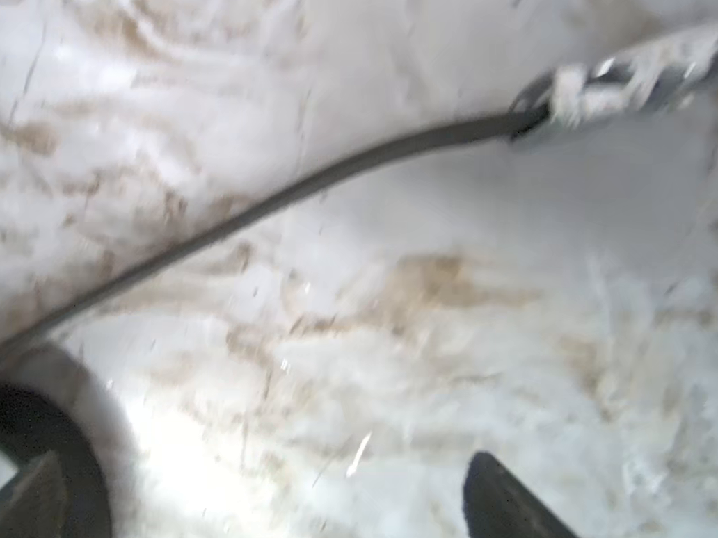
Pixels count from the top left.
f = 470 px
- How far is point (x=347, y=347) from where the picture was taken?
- 0.201 m
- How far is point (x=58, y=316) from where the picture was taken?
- 0.189 m
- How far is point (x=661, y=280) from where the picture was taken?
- 0.207 m
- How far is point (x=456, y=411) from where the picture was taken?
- 0.207 m
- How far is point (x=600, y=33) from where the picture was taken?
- 0.194 m
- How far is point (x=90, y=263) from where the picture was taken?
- 0.187 m
